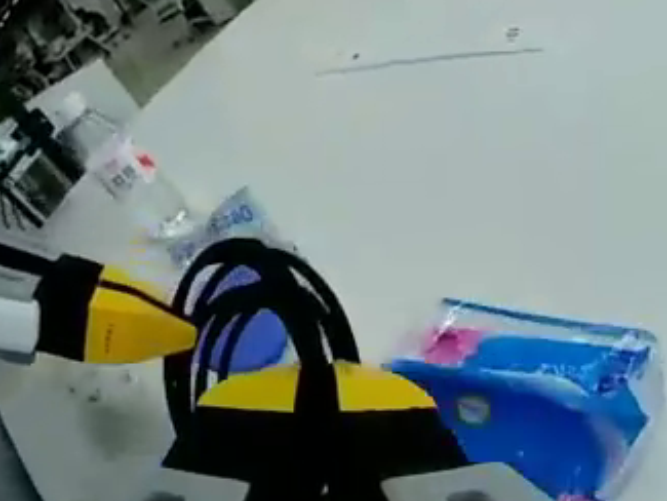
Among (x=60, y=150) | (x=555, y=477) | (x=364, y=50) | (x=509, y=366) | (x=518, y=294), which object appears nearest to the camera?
(x=555, y=477)

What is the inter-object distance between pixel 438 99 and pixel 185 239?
269 millimetres

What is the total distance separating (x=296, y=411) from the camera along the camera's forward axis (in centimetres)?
8.6

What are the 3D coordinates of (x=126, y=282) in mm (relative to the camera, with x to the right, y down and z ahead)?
(-90, 17, 174)

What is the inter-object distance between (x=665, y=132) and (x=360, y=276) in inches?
9.73

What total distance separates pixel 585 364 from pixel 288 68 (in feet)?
1.75

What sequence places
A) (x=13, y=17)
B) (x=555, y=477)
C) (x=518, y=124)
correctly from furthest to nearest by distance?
(x=13, y=17), (x=518, y=124), (x=555, y=477)

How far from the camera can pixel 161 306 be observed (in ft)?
0.55

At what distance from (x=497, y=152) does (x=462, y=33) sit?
0.21m

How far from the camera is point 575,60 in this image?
12.54 inches

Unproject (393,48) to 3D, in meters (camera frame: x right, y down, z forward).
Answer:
(0.074, -0.240, 0.473)

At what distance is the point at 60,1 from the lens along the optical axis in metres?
4.00

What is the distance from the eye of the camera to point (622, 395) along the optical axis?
0.15m

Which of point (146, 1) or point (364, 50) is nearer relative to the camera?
point (364, 50)

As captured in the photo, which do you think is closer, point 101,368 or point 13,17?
point 101,368

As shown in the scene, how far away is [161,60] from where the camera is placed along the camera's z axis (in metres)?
4.14

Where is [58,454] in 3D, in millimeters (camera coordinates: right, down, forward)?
(-241, 200, 303)

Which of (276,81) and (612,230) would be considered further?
(276,81)

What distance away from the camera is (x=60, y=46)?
4.29 m

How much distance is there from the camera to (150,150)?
2.012 feet

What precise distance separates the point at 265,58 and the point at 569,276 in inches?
22.85

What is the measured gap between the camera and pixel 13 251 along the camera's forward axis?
0.16 meters

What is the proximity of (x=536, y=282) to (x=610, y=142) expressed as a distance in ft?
0.41
